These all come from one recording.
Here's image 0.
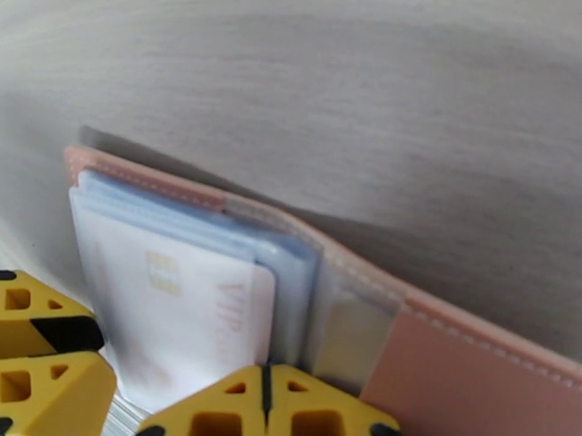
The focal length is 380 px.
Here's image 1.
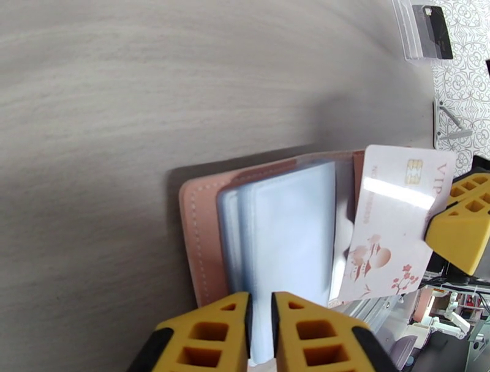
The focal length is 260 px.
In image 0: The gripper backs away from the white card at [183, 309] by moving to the right.
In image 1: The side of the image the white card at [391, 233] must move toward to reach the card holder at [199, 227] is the left.
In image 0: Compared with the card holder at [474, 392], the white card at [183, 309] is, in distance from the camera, farther.
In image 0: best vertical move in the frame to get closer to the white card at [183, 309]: up
